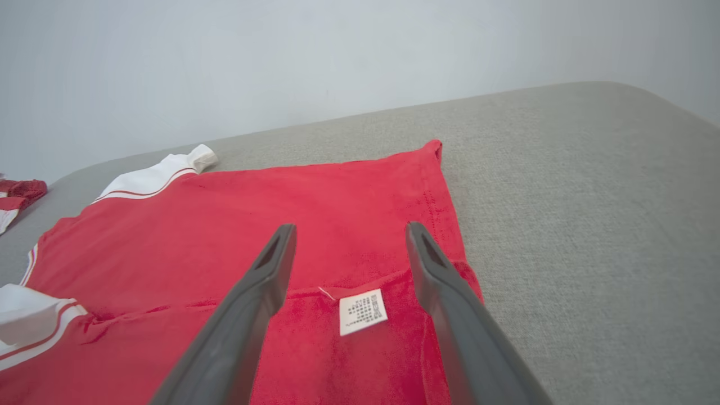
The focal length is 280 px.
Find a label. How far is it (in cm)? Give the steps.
Location: (363, 311)
Edges: (339, 318), (384, 306)
Span in pixels = √((384 - 339)² + (318 - 306)²) = 47 px
True span ≈ 2.9 cm
Distance = focal length · true span / span in pixels = 280 · 2.9 / 47 = 17.3 cm
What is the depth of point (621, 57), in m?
0.479
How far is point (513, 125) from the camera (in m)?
0.305
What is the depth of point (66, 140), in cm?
69.5
